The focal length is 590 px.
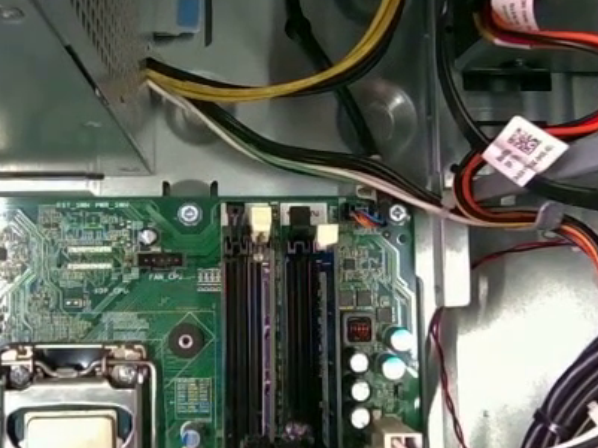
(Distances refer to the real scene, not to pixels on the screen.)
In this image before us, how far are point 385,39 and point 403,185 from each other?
56mm

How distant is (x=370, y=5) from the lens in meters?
0.230

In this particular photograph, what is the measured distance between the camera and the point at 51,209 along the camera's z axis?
19.7cm

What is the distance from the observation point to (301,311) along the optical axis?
0.194m

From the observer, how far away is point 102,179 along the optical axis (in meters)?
0.205

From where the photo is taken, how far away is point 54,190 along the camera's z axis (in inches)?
7.86

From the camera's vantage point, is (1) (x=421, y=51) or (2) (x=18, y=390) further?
(1) (x=421, y=51)

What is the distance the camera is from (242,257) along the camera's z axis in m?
0.201

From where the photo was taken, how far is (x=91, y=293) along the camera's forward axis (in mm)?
196

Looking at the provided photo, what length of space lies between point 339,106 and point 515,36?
74 mm

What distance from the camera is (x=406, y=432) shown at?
0.186 meters

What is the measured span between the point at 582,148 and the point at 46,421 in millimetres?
173

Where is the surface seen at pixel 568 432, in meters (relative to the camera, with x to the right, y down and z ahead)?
(0.072, 0.056, 0.165)

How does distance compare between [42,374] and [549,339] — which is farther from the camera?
[549,339]

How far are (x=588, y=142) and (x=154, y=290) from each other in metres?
0.135

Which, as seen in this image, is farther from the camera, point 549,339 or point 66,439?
point 549,339

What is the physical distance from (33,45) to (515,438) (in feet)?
0.707

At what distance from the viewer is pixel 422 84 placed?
230mm

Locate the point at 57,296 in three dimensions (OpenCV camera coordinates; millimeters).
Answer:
(-82, 25, 194)

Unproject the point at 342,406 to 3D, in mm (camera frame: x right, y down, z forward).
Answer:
(14, 60, 197)

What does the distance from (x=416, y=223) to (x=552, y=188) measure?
71 millimetres
